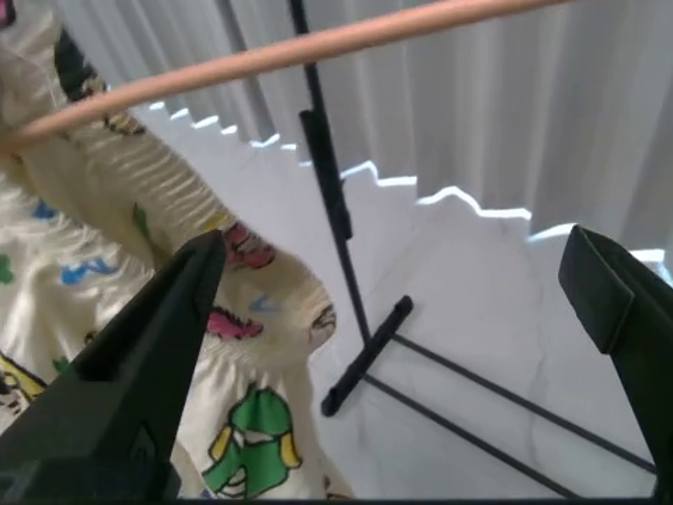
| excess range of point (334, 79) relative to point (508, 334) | 0.25 metres |
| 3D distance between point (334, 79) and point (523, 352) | 1.00 metres |
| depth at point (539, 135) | 1.12 metres |
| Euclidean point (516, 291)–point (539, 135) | 0.44 metres |
